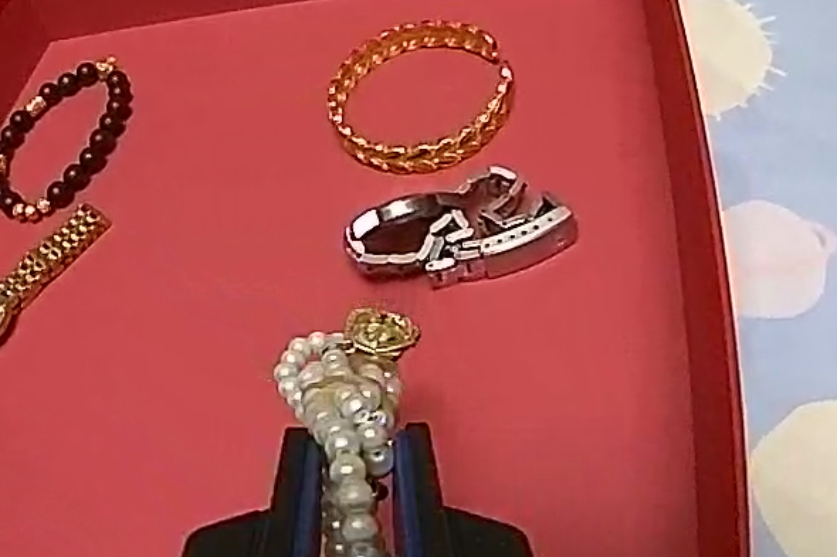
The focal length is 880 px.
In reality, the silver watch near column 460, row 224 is 0.023 m wide.
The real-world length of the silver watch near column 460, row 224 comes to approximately 0.054 m.
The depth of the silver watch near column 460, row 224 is 0.212 m.
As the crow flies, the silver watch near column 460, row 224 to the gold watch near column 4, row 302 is 0.134 m.
